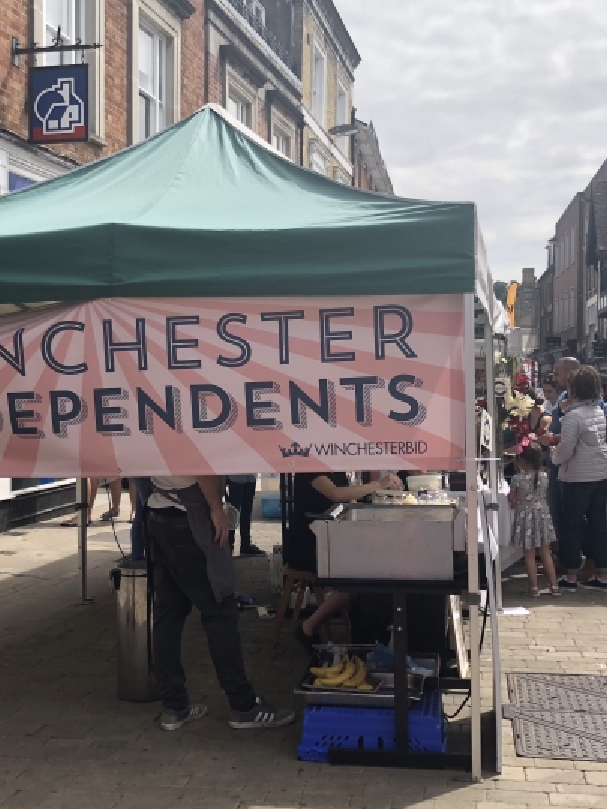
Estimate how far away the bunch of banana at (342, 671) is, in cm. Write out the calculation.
Edges: (310, 669), (367, 674)
Real size ≈ 27.7 cm
Size in the image = √((367 - 310)² + (674 - 669)²) = 57 px
Focal length ≈ 960 px
Distance from the camera = focal length · real size / size in the image = 960 · 27.7 / 57 = 466.5 cm
